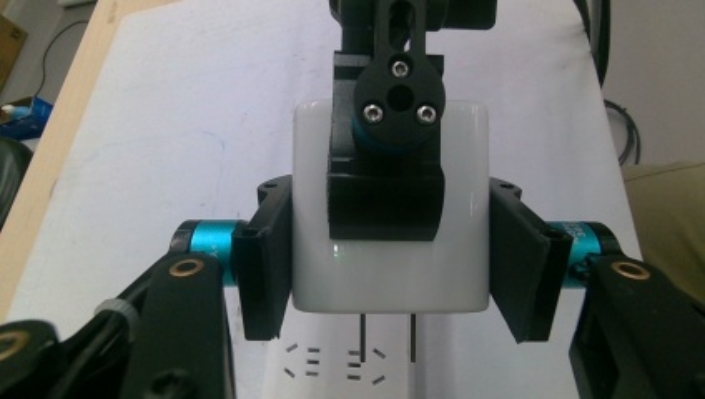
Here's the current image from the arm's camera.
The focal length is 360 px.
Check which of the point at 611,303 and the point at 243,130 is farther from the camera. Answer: The point at 243,130
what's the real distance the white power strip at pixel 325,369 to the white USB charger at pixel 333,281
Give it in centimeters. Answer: 14.1 centimeters
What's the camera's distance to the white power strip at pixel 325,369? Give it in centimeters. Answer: 20.7 centimeters
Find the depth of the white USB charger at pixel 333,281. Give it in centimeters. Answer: 9.0 centimeters
